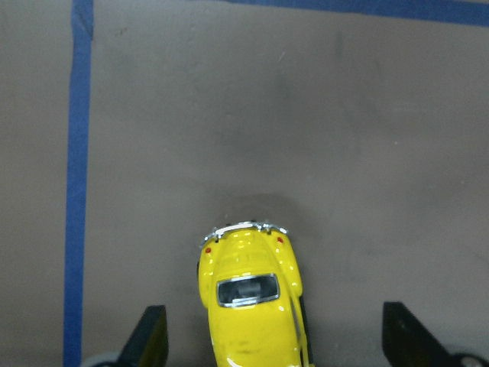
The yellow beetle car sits 2.6 cm from the gripper's fingertips.
